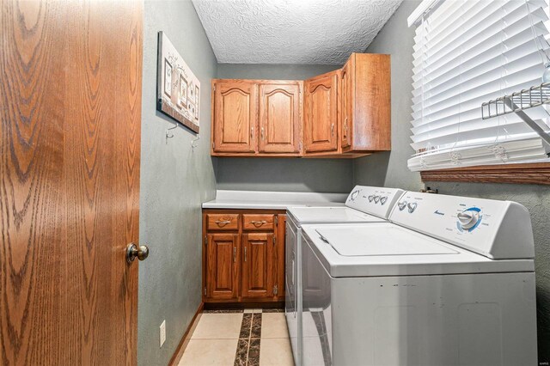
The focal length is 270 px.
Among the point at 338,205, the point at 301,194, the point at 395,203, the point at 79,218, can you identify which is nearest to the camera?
the point at 79,218

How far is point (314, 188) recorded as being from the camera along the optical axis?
313 centimetres

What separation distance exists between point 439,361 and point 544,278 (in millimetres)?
516

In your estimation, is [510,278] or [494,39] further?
[494,39]

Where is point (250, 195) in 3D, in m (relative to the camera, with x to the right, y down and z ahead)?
(-0.28, 0.14, 3.10)

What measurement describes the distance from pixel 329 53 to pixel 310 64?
11.4 inches

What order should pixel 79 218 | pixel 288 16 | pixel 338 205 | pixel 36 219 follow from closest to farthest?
1. pixel 36 219
2. pixel 79 218
3. pixel 288 16
4. pixel 338 205

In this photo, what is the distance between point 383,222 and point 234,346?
1.38m

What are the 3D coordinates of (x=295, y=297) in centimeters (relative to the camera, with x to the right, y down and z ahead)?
(12, 70, 161)

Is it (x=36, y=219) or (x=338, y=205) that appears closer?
(x=36, y=219)

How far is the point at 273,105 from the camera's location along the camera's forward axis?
110 inches

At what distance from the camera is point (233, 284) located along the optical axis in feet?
8.04

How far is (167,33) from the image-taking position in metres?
1.51

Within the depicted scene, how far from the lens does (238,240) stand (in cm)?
246

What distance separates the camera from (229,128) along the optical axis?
2.78 meters

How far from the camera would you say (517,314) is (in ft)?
2.66

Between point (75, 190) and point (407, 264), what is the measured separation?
89 centimetres

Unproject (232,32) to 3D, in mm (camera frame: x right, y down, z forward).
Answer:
(-380, -1346, 2375)

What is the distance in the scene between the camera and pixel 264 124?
2.79 metres

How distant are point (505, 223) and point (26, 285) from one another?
4.04 ft

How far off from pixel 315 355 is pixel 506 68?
1.32m

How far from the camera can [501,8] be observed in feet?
3.41

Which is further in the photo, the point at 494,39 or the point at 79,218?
the point at 494,39
